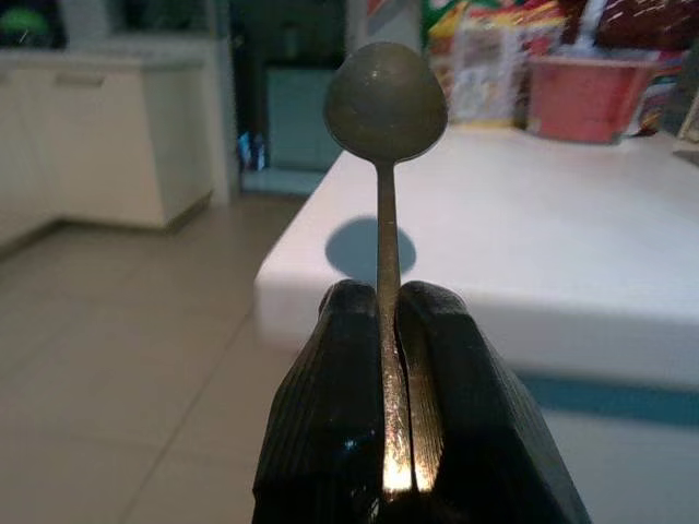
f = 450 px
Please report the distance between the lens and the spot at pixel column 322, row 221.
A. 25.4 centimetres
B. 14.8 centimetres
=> A.
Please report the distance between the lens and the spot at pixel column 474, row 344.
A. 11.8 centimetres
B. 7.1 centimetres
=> B.
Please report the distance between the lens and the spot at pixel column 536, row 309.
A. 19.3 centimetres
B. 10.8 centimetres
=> A.
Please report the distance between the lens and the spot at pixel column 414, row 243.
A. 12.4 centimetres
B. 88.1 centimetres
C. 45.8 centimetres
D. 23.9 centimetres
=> D.
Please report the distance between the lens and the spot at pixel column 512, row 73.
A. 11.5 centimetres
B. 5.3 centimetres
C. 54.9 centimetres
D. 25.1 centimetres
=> C.
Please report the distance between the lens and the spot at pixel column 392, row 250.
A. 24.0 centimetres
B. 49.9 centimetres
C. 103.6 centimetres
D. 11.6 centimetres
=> D.
